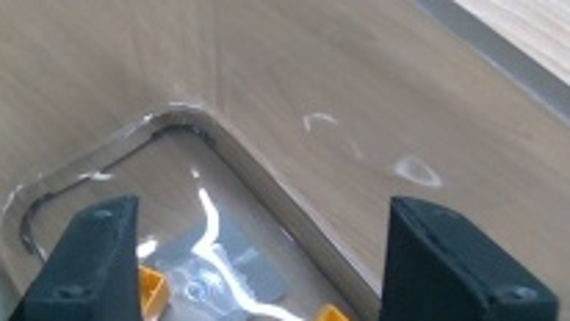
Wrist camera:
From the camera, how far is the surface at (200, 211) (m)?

0.279 m.

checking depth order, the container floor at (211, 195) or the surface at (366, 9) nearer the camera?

The surface at (366, 9).

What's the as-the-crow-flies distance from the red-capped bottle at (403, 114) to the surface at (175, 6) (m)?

Red-capped bottle not found.

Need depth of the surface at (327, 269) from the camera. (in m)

0.263 m.

